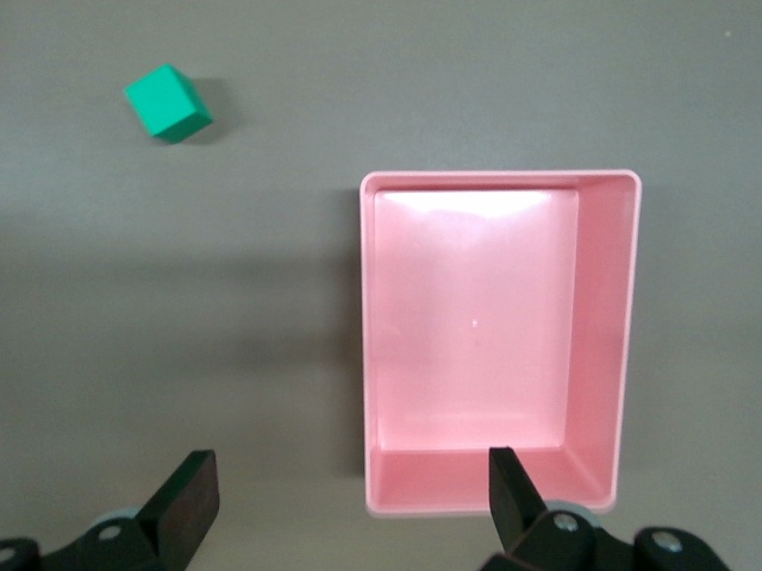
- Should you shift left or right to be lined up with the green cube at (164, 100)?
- Should be left.
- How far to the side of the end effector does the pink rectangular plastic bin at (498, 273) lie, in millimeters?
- Close to 138 millimeters right.
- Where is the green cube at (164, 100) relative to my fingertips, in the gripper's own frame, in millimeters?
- You'd move 187 millimeters left, 200 millimeters up and 282 millimeters forward.
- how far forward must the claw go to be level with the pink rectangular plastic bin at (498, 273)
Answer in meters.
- Approximately 0.342 meters.
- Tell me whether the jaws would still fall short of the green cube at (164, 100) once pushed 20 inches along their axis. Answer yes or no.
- No.
